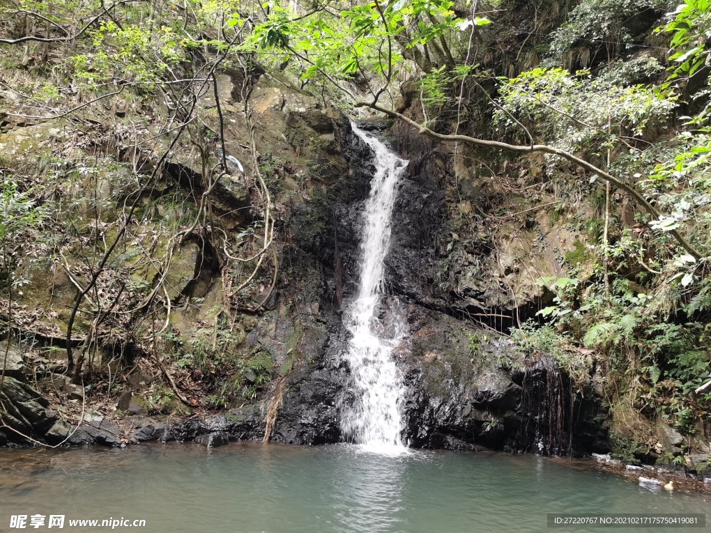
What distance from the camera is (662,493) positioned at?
5368 millimetres

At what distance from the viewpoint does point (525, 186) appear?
9924 millimetres

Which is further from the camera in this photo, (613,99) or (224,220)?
(224,220)

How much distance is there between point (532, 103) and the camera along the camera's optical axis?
779cm

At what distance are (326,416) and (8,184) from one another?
18.5 ft

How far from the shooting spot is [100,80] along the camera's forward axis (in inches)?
354

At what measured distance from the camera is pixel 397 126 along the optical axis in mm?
13754

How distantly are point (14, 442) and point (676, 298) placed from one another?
983cm

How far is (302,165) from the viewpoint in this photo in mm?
11174

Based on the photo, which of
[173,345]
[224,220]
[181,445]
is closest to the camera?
[181,445]

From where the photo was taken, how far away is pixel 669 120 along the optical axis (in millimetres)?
8261

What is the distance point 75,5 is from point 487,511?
1136cm

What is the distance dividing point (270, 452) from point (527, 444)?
4334mm

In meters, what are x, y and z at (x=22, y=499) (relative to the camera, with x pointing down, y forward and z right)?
(2.23, 4.00, -3.18)

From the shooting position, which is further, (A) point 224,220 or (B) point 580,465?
(A) point 224,220

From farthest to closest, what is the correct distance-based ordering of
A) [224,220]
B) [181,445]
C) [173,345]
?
[224,220] → [173,345] → [181,445]

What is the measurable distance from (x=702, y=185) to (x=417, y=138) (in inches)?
356

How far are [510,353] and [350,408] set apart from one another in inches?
122

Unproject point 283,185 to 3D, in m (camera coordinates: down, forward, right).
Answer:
(-2.02, 10.47, -1.80)

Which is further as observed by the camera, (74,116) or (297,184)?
(297,184)

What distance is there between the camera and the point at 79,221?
25.3 ft

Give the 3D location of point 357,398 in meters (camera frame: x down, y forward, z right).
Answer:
(2.37, 7.53, 0.03)

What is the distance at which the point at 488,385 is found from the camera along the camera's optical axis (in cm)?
729
